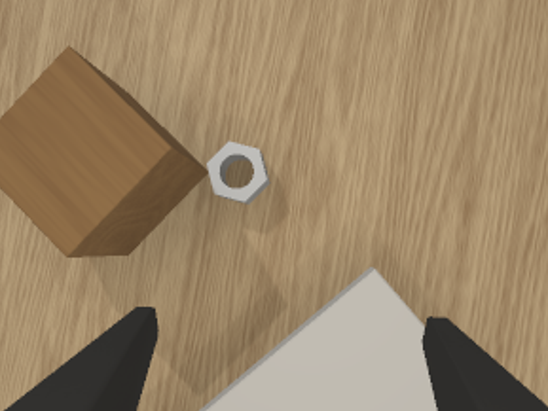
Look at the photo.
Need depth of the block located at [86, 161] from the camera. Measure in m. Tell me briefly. About 0.181 metres.
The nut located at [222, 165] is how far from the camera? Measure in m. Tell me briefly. About 0.225 metres.
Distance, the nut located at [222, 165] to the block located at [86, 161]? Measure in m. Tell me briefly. About 0.065 metres, straight-line.
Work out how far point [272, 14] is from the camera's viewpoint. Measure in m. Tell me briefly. About 0.239 metres.
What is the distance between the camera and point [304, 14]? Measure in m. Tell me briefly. Approximately 0.238 metres.
